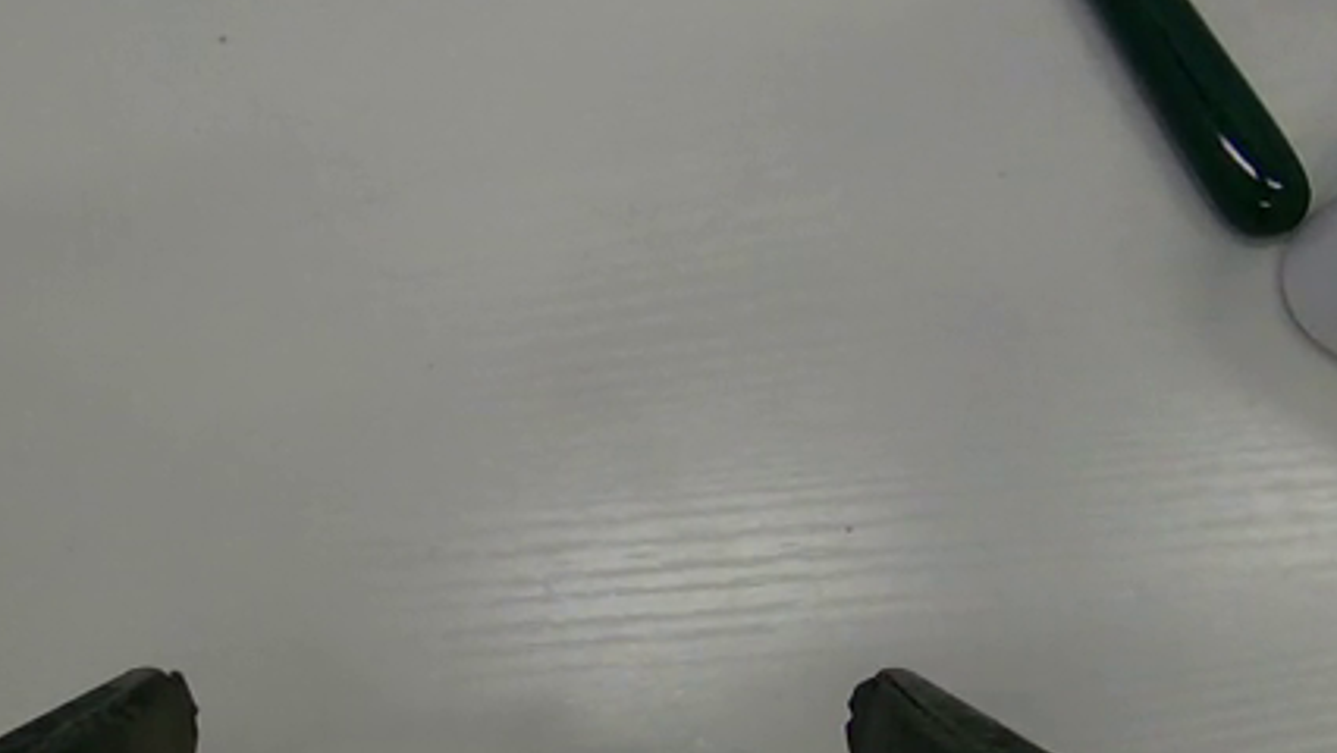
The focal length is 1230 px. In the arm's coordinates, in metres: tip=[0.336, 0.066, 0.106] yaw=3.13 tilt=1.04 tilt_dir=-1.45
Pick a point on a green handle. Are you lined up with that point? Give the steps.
Green handle: at (1219, 123)
Spot straight below the gripper: (637, 704)
Offset right in the picture ~ 0.110 m
Offset up in the picture ~ 0.102 m
Picture right, in the arm's axes = (cos(yaw), sin(yaw)) = (cos(3.13), sin(3.13)) = (-1.000, 0.012)
Picture up, in the arm's axes = (-sin(yaw), cos(yaw)) = (-0.012, -1.000)
Move = offset right * picture right + offset up * picture up = 0.110 * (-1.000, 0.012) + 0.102 * (-0.012, -1.000) = (-0.111, -0.101) m
Goal = tip + move = (0.336, 0.066) + (-0.111, -0.101) = (0.225, -0.035) m
Length of the move = sqrt((-0.111)**2 + (-0.101)**2) = 0.150 m
Lined up (within 0.02 m)? 0.150 >= 0.02, so no
